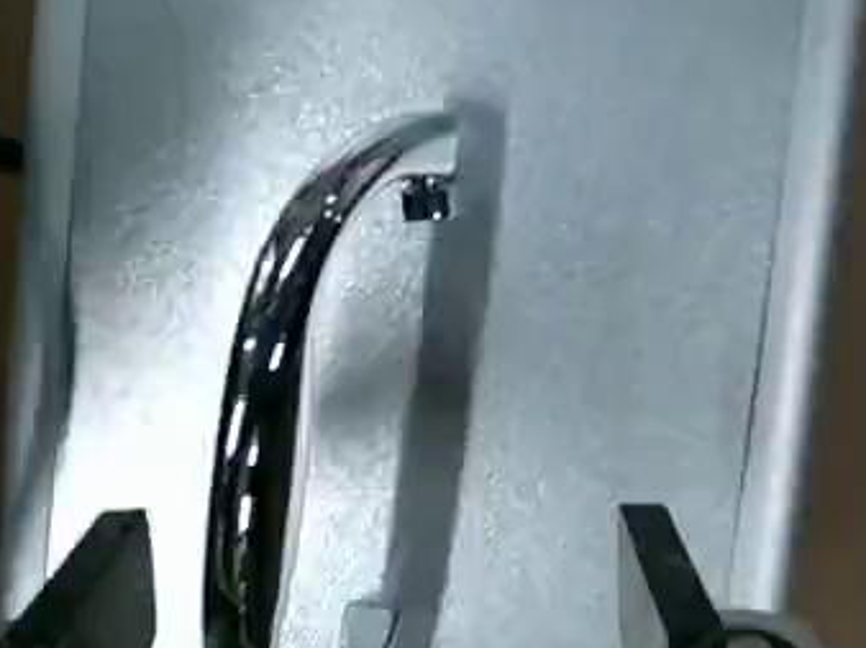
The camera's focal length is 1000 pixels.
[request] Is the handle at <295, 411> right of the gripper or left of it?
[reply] left
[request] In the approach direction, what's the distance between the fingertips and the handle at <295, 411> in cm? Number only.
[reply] 1.1
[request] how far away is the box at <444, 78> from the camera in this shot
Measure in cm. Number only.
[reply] 19.0
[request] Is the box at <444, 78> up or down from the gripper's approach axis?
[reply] up
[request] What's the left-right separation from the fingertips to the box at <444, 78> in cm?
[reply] right 0.8
